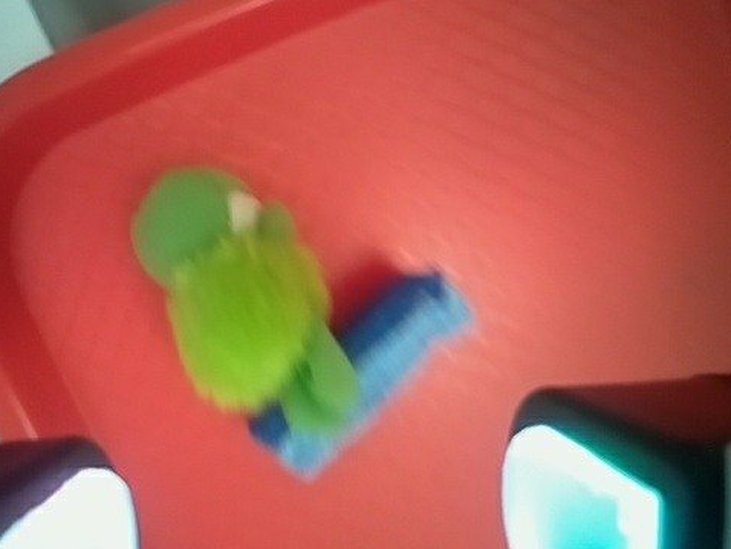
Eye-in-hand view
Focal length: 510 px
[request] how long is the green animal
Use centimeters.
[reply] 7.0 cm
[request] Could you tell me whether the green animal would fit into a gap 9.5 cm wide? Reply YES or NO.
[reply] YES
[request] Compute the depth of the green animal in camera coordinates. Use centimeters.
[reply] 11.9 cm
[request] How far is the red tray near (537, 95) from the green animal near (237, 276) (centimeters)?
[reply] 11.7 cm
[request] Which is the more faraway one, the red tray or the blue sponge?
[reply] The red tray
